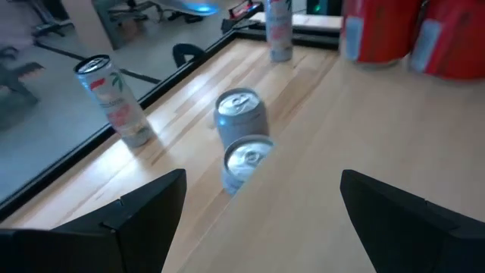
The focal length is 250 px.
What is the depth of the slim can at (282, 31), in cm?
52.9
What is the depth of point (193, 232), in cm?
31.3
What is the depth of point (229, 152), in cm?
23.6
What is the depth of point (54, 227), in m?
0.352
